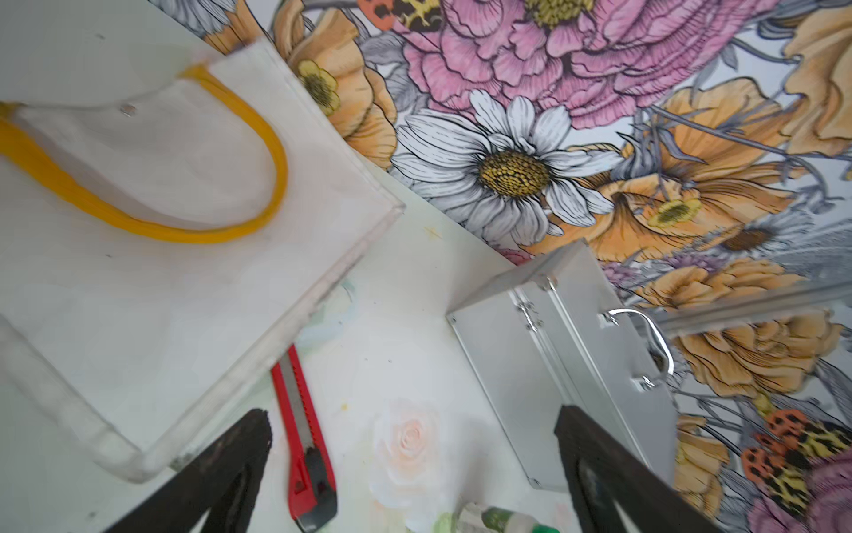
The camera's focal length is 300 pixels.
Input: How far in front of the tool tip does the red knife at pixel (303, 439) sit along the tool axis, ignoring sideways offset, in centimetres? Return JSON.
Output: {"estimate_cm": 10.7}
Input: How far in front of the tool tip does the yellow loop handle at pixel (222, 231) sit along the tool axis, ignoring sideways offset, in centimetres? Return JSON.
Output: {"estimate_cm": 18.2}
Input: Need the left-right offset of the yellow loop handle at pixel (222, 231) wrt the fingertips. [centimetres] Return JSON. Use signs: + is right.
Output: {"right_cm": -17.1}
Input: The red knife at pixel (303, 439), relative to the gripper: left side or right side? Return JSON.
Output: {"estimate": "left"}
